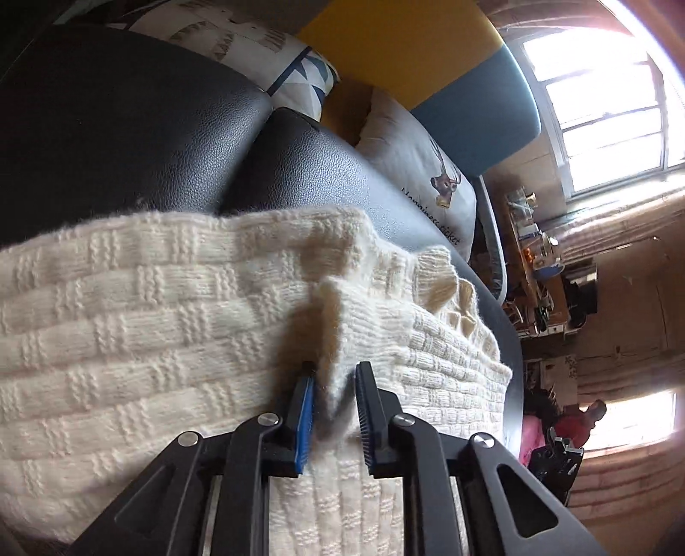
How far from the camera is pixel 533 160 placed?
896 millimetres

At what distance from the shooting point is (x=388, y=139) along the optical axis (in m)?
0.503

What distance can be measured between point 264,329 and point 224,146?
0.403 feet

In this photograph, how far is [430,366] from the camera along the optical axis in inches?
7.85

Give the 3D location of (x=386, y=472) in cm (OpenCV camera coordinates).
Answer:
(1.6, 5.3, 6.8)

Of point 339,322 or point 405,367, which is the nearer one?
point 339,322

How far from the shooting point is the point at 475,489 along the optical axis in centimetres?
5.1

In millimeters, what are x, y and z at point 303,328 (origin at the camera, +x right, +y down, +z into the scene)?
(-15, 14, 126)

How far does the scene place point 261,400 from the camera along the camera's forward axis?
0.107m

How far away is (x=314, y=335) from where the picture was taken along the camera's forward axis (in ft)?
0.420

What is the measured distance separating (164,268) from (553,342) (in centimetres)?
308.5

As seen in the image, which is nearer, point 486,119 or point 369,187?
point 369,187

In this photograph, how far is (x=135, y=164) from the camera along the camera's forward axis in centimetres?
9.9

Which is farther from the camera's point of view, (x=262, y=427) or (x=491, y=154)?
(x=491, y=154)

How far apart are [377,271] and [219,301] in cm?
11.1

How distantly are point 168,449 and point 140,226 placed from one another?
8.4 centimetres

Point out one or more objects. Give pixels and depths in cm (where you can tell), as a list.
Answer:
- cluttered wooden desk (531, 265)
- black leather table (141, 128): 10.1 cm
- patterned cushion (274, 56)
- cream knitted sweater (163, 325): 8.7 cm
- deer-print cushion (428, 171): 56.8 cm
- pink-covered bed (535, 432): 124.8 cm

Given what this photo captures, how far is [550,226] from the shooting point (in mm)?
1195
